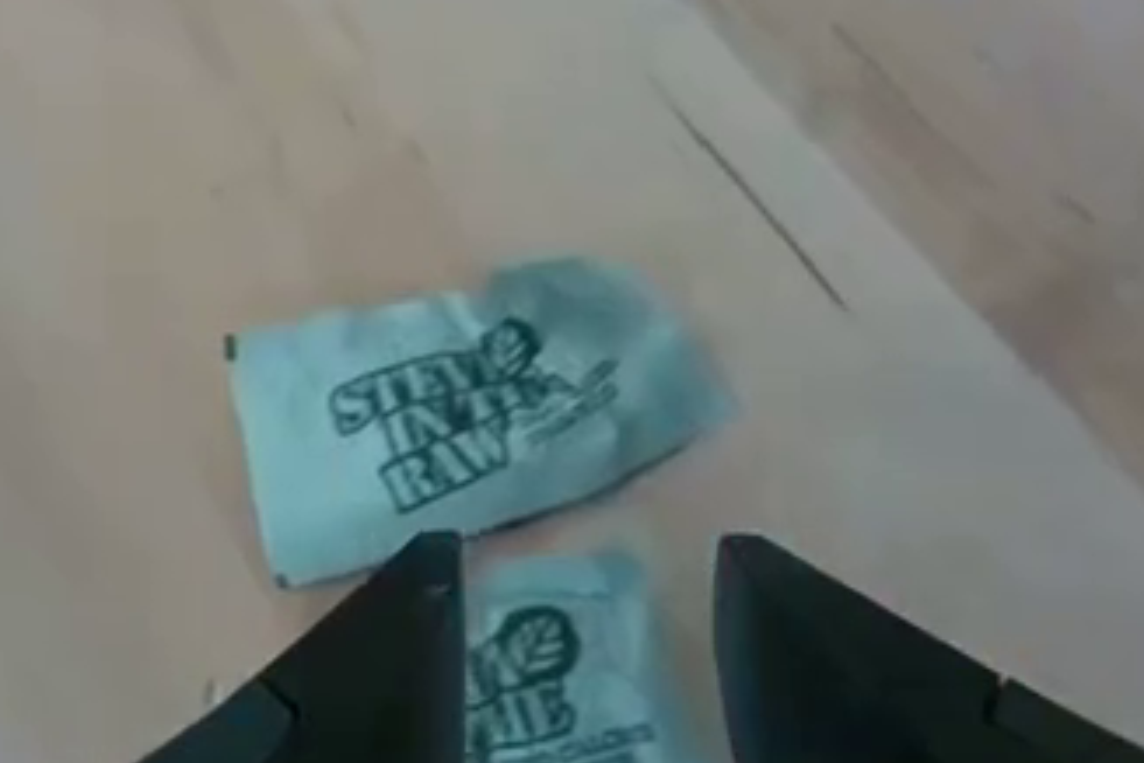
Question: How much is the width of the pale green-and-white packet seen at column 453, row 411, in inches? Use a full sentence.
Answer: The physical width of the pale green-and-white packet seen at column 453, row 411 comes out to 1 inch.

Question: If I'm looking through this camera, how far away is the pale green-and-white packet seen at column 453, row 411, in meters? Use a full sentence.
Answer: The distance between the lens and the pale green-and-white packet seen at column 453, row 411 is 0.14 meters.

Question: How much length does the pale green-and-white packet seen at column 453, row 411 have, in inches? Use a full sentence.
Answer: The length of the pale green-and-white packet seen at column 453, row 411 is about 2 inches.

